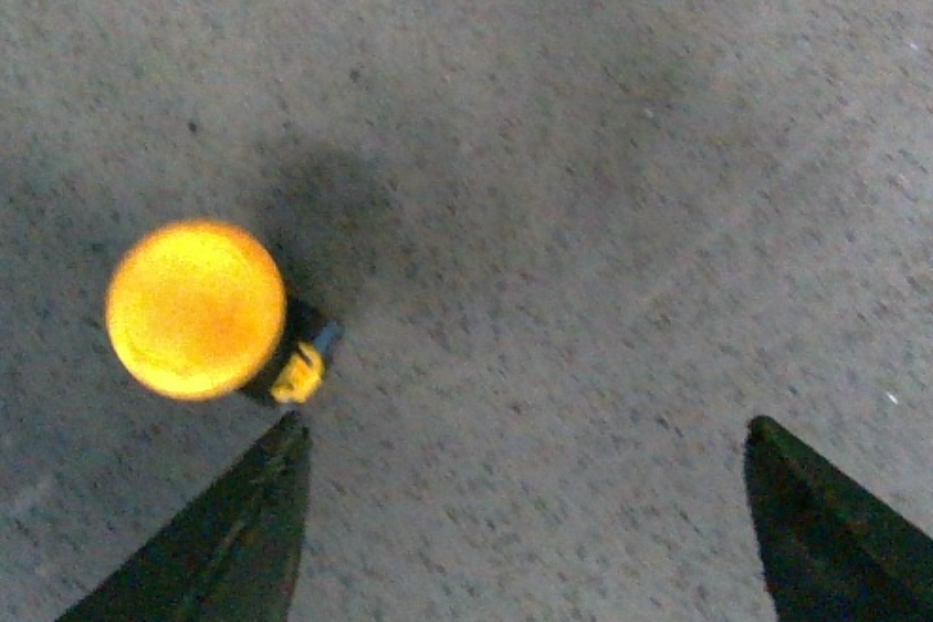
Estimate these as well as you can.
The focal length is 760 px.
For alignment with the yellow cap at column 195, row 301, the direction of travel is left.
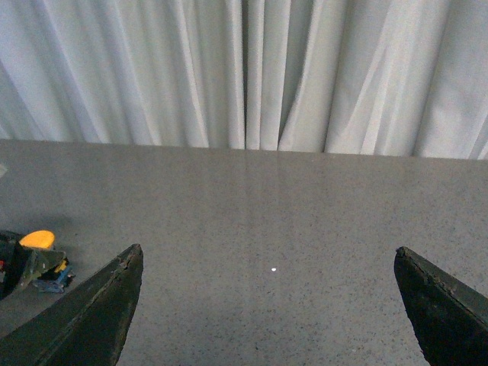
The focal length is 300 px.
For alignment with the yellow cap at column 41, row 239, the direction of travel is left.
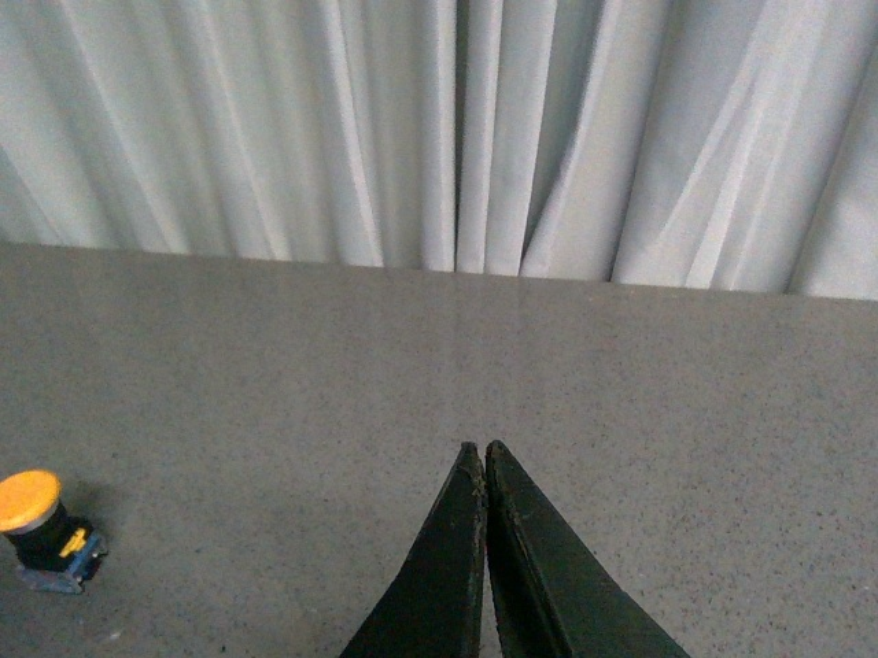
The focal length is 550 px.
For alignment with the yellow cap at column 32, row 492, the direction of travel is left.
